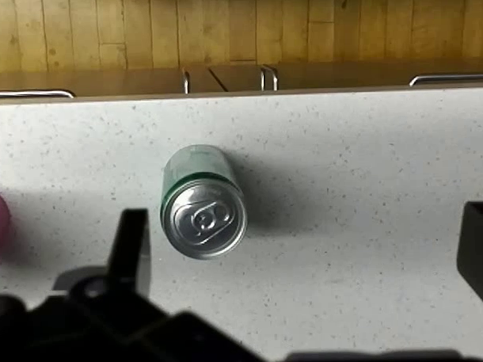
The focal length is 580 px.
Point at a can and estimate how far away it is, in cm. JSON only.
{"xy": [203, 214], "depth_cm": 36.0}
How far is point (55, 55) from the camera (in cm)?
132.0
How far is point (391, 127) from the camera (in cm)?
46.1
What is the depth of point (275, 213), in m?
0.473
